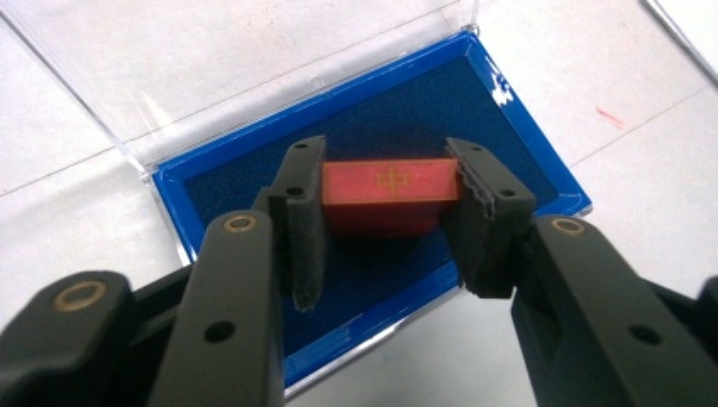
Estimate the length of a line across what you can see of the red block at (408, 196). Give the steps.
Real size: about 3.2 cm
Edge pixels: (322, 199), (457, 195)
Size in pixels = sqrt((457 - 322)^2 + (199 - 195)^2) = 135 px
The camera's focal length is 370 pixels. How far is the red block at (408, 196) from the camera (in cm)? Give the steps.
Depth = focal length * real size / size in pixels = 370 * 3.2 / 135 = 8.8 cm
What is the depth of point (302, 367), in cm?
11.2
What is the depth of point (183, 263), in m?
0.130
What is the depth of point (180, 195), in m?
0.122
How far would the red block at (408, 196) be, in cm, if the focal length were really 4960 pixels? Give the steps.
Depth = focal length * real size / size in pixels = 4960 * 3.2 / 135 = 117.6 cm
